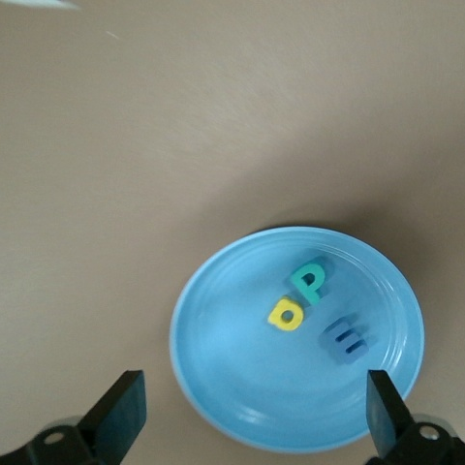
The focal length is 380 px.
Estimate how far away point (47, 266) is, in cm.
30.5
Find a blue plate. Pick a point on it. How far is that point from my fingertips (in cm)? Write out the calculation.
Where the fingertips would meet: at (257, 378), depth ≈ 16.4 cm
Blue plate: at (276, 380), depth ≈ 32.4 cm
Ahead = object depth − fingertip depth = 32.4 − 16.4 = 16.0 cm
Right of the fingertips ≈ 0.6 cm
Down from the fingertips ≈ 6.2 cm
Total distance = √(ahead² + right² + down²) = √(16.0² + 0.6² + 6.2²) = 17.2 cm
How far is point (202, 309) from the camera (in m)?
0.304
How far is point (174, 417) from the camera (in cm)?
34.1
